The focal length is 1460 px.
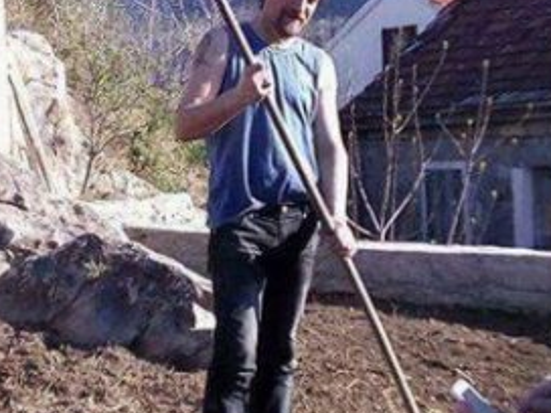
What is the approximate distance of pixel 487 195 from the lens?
16.9 metres

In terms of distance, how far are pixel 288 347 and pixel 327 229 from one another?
0.38 meters

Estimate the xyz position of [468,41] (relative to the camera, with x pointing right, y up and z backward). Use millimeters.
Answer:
(2390, 2041, -18176)

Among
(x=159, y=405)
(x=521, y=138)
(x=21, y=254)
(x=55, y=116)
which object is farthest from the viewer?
(x=521, y=138)

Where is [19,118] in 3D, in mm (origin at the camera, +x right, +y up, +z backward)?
(-1998, 687, -11380)

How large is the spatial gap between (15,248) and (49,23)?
8.03 m

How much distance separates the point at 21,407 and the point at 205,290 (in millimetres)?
1286

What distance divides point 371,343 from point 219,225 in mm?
2424

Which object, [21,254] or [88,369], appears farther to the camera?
[21,254]

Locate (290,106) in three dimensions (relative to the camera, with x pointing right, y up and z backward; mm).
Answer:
(46, 304, -4448)

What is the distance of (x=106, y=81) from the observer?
14.2 metres

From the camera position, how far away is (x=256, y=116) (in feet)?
14.3

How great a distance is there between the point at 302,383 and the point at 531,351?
147 cm

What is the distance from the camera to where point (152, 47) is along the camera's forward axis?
60.0 ft

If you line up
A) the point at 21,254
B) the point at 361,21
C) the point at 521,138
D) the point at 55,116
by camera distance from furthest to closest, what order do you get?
the point at 361,21 > the point at 521,138 > the point at 55,116 > the point at 21,254

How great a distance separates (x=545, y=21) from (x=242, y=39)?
13.8 m

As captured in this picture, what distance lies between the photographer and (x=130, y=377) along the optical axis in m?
5.64

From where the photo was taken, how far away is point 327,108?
4.62 meters

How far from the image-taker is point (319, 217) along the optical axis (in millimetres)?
4430

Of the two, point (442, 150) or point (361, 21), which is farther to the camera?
point (361, 21)

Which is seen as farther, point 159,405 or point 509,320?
point 509,320

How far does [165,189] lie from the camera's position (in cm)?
1438

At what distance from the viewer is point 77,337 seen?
6.05m
